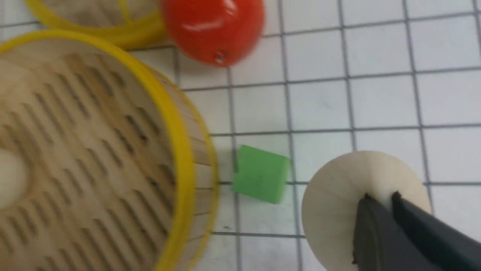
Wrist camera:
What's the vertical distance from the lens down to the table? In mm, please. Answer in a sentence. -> The camera is 272 millimetres above the table.
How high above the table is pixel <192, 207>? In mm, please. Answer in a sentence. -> Relative to the table, the height of pixel <192, 207> is 56 millimetres.
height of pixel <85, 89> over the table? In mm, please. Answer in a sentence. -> Relative to the table, the height of pixel <85, 89> is 29 millimetres.
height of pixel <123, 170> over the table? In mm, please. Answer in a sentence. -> Pixel <123, 170> is 29 millimetres above the table.
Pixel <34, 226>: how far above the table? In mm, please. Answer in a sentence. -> Pixel <34, 226> is 29 millimetres above the table.
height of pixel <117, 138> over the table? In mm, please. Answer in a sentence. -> Pixel <117, 138> is 29 millimetres above the table.
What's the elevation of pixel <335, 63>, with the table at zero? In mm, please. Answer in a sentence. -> Measured up from the table, pixel <335, 63> is at 0 millimetres.
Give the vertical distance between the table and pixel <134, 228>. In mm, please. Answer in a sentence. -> Relative to the table, the height of pixel <134, 228> is 28 millimetres.
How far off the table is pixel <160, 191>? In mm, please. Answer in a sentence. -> Pixel <160, 191> is 26 millimetres above the table.
